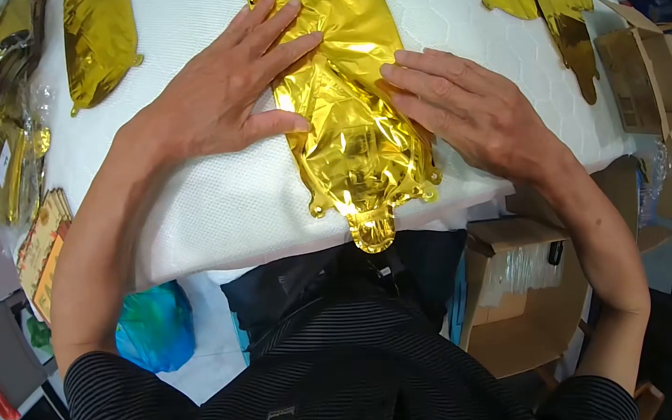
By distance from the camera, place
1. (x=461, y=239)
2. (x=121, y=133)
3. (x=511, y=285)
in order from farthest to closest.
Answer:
(x=511, y=285) → (x=461, y=239) → (x=121, y=133)

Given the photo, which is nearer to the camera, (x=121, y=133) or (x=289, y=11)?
(x=121, y=133)

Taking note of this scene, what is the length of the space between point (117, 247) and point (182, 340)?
83.8 centimetres

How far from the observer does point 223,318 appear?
96.6 centimetres

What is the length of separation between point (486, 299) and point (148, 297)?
107.7 cm

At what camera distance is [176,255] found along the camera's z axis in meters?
0.26

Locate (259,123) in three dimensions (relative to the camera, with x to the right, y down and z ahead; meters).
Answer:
(-0.062, -0.073, 0.226)

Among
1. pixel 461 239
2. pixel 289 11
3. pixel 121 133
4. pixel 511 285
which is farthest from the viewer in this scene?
pixel 511 285

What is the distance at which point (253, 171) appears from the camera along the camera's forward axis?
25.5 centimetres

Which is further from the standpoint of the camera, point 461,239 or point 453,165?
point 461,239

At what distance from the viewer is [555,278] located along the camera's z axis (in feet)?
2.55

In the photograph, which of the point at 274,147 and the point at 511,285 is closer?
the point at 274,147

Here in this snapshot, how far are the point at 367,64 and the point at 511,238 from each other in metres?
0.59

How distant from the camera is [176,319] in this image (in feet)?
2.65

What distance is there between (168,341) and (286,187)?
2.574 ft

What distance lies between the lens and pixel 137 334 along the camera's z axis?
2.045 feet

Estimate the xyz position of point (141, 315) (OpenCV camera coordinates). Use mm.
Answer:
(-579, 301, 669)

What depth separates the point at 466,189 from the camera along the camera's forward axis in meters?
0.27

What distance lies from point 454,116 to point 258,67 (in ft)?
0.52

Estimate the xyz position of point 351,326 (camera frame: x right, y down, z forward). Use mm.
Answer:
(21, 145, 337)

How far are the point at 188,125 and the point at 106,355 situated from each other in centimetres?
23.7

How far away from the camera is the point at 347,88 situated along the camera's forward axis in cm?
24.9

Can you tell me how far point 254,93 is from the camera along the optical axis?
0.699ft
